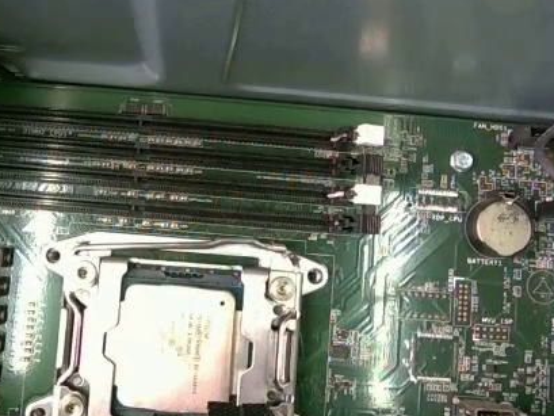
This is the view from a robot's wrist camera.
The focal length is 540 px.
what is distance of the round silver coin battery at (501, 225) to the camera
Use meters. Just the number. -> 0.190
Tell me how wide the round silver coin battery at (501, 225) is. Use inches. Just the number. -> 1.0
